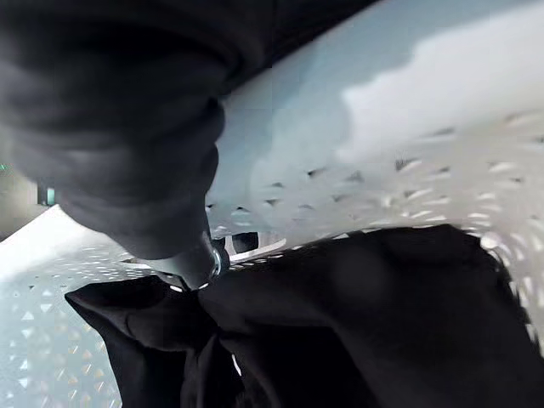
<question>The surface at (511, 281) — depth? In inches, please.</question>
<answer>5.7 inches</answer>
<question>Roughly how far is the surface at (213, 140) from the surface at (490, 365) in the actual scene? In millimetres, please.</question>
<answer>176 millimetres</answer>
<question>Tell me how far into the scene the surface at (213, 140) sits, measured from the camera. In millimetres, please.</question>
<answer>61 millimetres</answer>
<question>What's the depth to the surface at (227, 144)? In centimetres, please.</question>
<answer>7.3 centimetres</answer>
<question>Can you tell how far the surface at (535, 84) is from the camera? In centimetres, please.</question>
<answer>5.1 centimetres</answer>
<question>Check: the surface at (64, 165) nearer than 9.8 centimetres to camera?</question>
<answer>yes</answer>
